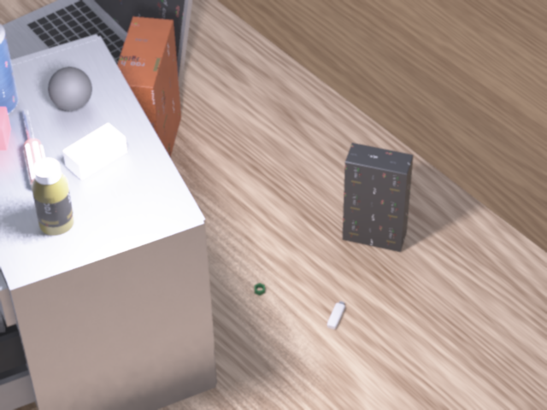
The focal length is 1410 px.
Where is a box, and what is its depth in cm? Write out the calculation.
Position in the image: (376, 196)
Endpoints: (343, 194), (409, 200)
Apparent size = sqrt((409 - 343)**2 + (200 - 194)**2) = 66 px
True size ~ 9.5 cm
Distance from the camera = focal length * true size / apparent size = 1410 * 9.5 / 66 = 203.0 cm
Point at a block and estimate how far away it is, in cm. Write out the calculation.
Position in the image: (95, 151)
Endpoints: (68, 167), (122, 134)
Apparent size = sqrt((122 - 68)**2 + (167 - 134)**2) = 63 px
True size ~ 7.8 cm
Distance from the camera = focal length * true size / apparent size = 1410 * 7.8 / 63 = 174.6 cm
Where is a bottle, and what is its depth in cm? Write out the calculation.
Position in the image: (52, 198)
Endpoints: (34, 200), (69, 193)
Apparent size = sqrt((69 - 34)**2 + (200 - 193)**2) = 36 px
True size ~ 4.2 cm
Distance from the camera = focal length * true size / apparent size = 1410 * 4.2 / 36 = 164.5 cm
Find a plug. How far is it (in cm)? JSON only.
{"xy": [336, 315], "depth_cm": 202.5}
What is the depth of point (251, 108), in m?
2.33
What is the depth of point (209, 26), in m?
2.47
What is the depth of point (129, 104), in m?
1.84
